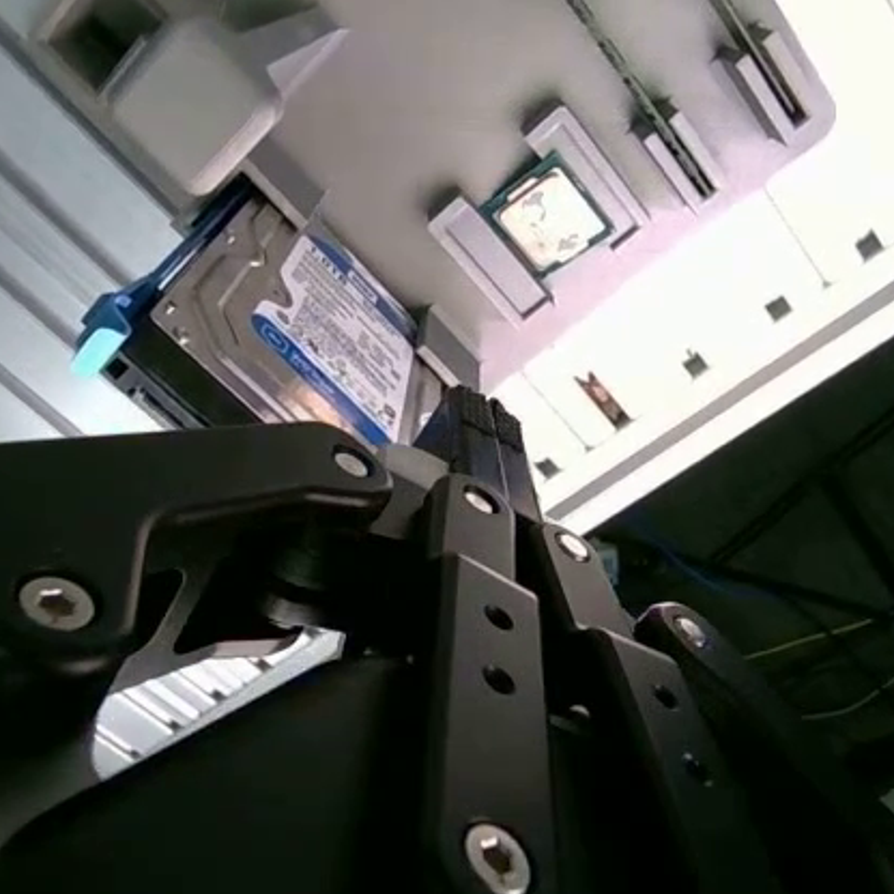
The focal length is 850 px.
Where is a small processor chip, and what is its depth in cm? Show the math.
Location: (544, 213)
Edge pixels: (520, 181), (577, 256)
Size in pixels = √((577 - 520)² + (256 - 181)²) = 94 px
Physical size ≈ 3.6 cm
Depth = focal length × physical size / size in pixels = 850 × 3.6 / 94 = 32.6 cm
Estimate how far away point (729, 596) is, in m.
1.44
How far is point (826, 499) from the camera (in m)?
1.32
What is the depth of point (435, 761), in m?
0.07
